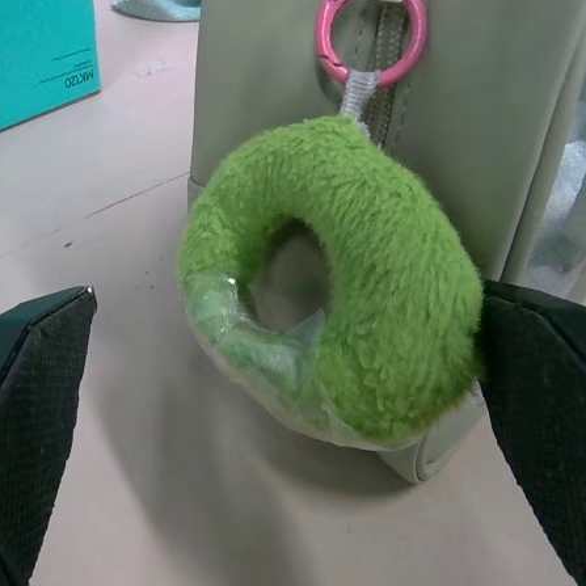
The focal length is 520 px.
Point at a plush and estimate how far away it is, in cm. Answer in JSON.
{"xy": [391, 359], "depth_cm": 8.5}
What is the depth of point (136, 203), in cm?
27.1
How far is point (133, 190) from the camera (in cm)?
28.1
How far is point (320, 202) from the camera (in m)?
0.10
